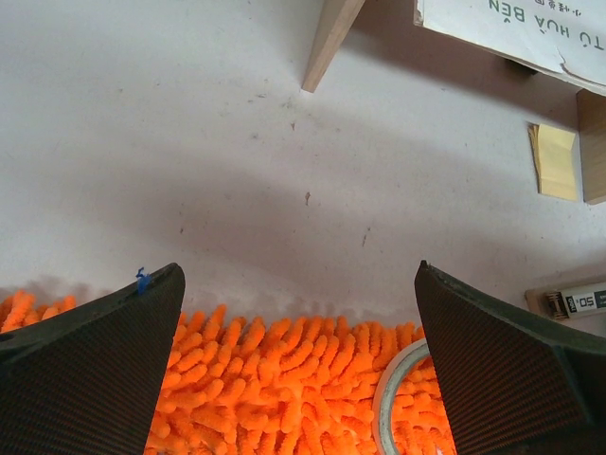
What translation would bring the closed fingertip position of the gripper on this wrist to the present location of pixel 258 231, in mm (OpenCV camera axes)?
(-30, -15, 123)

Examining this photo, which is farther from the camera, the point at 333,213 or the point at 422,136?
the point at 422,136

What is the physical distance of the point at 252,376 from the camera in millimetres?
212

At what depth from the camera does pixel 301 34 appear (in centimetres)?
33.5

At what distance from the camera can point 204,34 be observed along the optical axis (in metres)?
0.30

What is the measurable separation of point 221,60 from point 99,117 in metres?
0.10

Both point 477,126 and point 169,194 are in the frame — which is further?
point 477,126

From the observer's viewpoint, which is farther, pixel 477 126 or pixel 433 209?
pixel 477 126

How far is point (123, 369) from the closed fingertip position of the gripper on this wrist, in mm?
71

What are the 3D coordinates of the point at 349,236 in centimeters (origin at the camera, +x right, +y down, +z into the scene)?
(3.7, 0.7, 29.4)

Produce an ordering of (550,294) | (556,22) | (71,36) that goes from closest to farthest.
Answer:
(556,22), (71,36), (550,294)

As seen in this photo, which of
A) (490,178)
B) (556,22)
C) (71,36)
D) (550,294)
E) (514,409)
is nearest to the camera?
(514,409)

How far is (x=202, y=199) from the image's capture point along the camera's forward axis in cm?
26.6

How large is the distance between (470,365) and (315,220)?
0.20 m

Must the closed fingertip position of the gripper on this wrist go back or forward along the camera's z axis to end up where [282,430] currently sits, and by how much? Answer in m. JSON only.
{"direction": "forward", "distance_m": 0.053}

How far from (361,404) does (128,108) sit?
0.837ft

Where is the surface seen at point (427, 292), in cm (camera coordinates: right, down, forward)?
(4.5, 2.4, 13.5)

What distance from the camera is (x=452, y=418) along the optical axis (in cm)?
11.3

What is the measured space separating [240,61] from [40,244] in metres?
0.20

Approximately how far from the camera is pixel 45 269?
224mm

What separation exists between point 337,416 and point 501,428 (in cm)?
15.0

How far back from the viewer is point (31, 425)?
6.8cm

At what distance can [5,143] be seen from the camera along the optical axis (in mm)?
236

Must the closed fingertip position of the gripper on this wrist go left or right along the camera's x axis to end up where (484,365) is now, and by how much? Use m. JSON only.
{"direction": "right", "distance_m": 0.047}

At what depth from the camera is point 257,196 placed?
0.28 meters

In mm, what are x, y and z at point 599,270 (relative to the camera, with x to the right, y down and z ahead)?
(298, 44, 370)

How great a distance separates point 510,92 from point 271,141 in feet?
0.94
